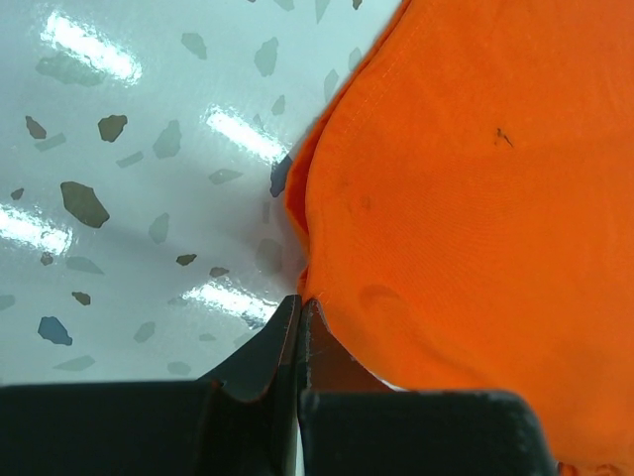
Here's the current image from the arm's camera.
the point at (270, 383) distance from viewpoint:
71 millimeters
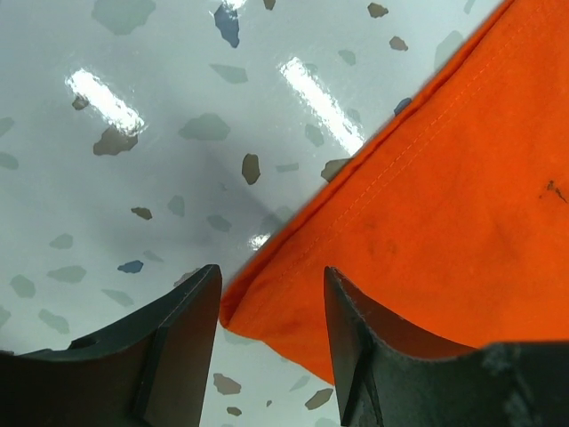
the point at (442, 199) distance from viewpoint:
177 millimeters
